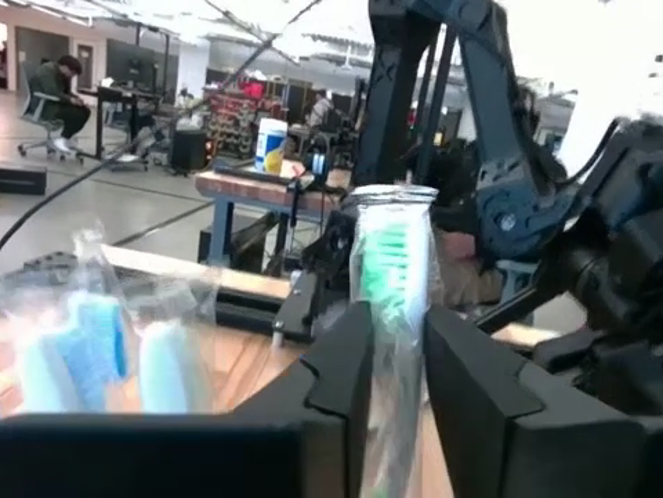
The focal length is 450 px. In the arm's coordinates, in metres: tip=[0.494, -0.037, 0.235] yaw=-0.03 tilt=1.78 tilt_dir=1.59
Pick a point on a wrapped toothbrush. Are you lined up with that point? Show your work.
Wrapped toothbrush: at (394, 299)
Where the gripper would land if lowered straight down: (399, 331)
Error right in the image ≈ -0.004 m
Error up in the image ≈ -0.003 m
Image right, in the arm's axes = (cos(yaw), sin(yaw)) = (cos(-0.03), sin(-0.03)) = (1.000, -0.030)
Image up, in the arm's axes = (-sin(yaw), cos(yaw)) = (0.030, 1.000)
Move = error right × image right + error up × image up = -0.004 × (1.000, -0.030) + (-0.003) × (0.030, 1.000) = (-0.004, -0.003) m
Goal = tip + move = (0.494, -0.037) + (-0.004, -0.003) = (0.490, -0.040) m
Length of the move = √((-0.004)² + (-0.003)²) = 0.005 m
Lined up (within 0.02 m)? 0.005 < 0.02, so yes
